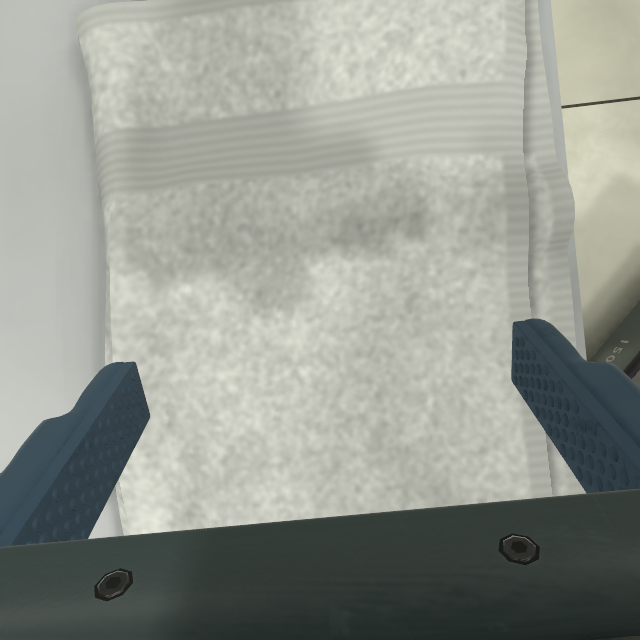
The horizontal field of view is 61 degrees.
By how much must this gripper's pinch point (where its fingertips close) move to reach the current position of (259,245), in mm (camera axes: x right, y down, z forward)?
(-33, -54, 121)

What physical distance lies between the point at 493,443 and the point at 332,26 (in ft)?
0.774

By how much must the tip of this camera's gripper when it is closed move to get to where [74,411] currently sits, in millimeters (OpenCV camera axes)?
(-63, 8, -27)

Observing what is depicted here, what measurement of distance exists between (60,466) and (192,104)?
22.8 cm

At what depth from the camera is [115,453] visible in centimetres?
14.1

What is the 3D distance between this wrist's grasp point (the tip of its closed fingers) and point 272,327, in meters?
0.131

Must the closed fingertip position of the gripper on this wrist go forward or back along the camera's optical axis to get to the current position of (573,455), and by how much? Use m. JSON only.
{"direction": "back", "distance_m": 0.041}

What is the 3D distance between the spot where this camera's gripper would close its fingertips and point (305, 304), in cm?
12.9

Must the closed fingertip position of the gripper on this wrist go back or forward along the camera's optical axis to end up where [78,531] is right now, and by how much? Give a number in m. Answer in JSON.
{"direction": "back", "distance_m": 0.044}

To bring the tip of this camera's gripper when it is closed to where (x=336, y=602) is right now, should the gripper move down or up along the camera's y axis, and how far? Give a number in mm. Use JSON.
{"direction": "down", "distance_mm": 17}

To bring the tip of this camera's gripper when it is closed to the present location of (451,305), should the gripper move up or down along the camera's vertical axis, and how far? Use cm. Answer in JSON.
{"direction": "up", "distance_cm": 2.3}

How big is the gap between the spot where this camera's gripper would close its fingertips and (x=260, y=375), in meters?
0.133

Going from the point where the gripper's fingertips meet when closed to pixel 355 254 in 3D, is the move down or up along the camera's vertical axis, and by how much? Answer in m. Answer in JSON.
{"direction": "up", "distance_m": 0.049}

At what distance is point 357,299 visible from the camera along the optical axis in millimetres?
289

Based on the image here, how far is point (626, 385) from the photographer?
118mm

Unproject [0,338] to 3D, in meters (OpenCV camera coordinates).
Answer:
(-0.180, 0.010, 0.306)

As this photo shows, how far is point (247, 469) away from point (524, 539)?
0.790ft

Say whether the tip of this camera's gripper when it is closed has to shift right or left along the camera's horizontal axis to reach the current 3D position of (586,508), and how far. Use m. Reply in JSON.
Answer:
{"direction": "right", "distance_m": 0.033}

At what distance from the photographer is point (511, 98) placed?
28.2cm

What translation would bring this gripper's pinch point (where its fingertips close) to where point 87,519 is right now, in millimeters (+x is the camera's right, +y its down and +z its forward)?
(-54, 30, -40)
